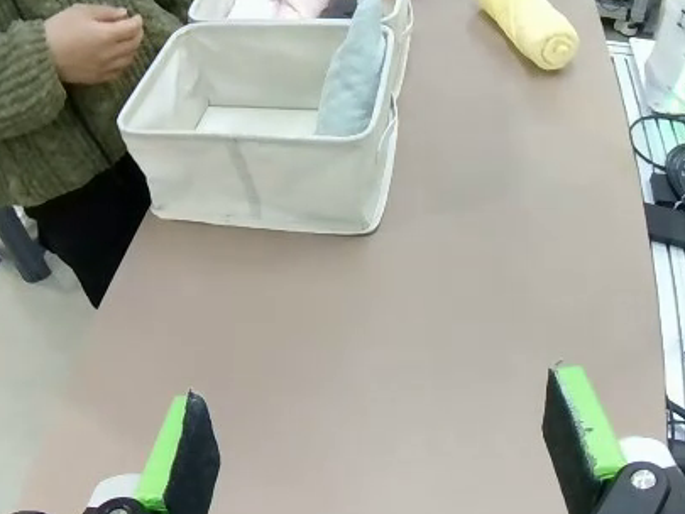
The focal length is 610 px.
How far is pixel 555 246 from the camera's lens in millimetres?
653

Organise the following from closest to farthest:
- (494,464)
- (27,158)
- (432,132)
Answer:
(494,464) < (27,158) < (432,132)

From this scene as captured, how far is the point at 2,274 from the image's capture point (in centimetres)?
180.4

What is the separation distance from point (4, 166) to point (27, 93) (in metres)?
0.178

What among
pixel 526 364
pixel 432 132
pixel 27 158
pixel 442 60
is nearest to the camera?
pixel 526 364

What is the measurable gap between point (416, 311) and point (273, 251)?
17.3cm

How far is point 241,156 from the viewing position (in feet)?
1.994

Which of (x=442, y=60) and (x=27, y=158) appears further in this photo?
(x=442, y=60)

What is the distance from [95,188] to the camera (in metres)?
0.793

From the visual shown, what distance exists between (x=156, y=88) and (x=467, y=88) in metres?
0.422

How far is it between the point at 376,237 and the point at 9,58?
0.429 metres

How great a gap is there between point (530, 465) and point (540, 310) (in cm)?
16.7

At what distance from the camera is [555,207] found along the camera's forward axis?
0.687 metres

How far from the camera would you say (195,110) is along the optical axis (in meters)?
0.785

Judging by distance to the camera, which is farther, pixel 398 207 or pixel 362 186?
pixel 398 207

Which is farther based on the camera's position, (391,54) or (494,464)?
(391,54)

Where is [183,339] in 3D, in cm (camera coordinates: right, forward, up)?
(-16.2, 61.2, -8.5)

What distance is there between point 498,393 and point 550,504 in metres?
0.118

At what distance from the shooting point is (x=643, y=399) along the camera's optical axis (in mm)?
533

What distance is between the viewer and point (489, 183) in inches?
28.18

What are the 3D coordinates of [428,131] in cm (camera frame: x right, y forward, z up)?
(11.2, 77.7, 16.2)

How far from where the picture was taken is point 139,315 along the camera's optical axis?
632 mm

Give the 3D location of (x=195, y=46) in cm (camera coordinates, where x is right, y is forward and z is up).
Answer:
(-19.1, 75.1, 27.4)
